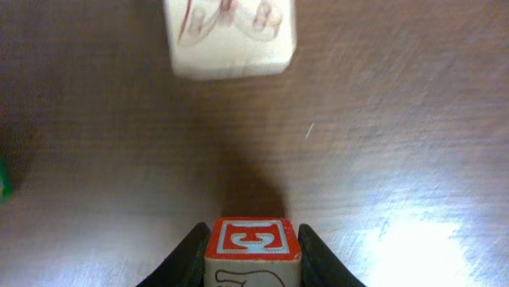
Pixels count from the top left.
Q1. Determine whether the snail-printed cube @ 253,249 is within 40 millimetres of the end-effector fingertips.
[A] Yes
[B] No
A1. A

